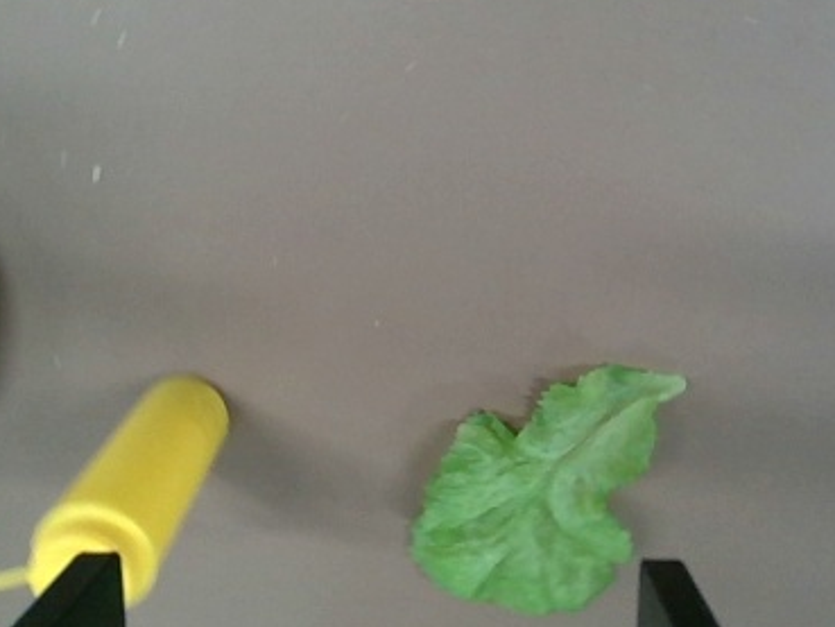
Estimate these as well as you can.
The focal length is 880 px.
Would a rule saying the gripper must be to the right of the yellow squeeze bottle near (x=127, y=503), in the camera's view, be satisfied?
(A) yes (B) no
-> (A) yes
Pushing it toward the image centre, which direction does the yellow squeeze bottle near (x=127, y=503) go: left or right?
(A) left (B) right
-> (B) right
